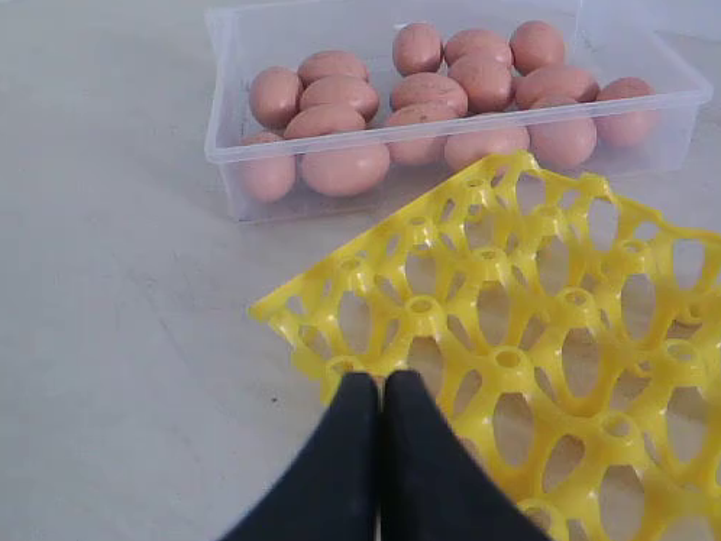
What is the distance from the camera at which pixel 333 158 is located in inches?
17.19

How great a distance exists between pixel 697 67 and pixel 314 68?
0.321 metres

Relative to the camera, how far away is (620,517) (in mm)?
286

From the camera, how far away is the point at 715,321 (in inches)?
12.57

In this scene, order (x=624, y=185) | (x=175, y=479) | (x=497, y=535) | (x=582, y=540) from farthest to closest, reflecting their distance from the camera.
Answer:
1. (x=624, y=185)
2. (x=175, y=479)
3. (x=582, y=540)
4. (x=497, y=535)

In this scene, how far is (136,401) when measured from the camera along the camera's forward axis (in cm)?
35.8

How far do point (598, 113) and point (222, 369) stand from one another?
10.48 inches

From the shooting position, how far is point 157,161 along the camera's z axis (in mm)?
544

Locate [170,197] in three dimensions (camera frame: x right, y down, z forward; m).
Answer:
(-0.133, -0.051, 0.503)

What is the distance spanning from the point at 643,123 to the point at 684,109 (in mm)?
25

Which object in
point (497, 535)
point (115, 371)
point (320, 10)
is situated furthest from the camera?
point (320, 10)

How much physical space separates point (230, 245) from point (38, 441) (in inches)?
6.28

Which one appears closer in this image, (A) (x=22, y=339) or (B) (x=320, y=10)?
(A) (x=22, y=339)

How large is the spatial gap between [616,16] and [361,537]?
0.559 meters

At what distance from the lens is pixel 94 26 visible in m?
0.789

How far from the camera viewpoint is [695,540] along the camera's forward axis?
10.83 inches

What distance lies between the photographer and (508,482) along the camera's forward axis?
292 mm

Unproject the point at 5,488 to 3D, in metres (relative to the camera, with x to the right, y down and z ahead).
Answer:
(-0.155, 0.095, 0.326)

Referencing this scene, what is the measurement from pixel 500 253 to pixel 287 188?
0.162m

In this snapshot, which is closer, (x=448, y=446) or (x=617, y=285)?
(x=448, y=446)

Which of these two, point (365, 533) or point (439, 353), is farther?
point (439, 353)

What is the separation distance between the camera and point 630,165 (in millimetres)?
467

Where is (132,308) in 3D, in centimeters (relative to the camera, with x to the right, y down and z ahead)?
(-12.9, 2.1, 41.4)
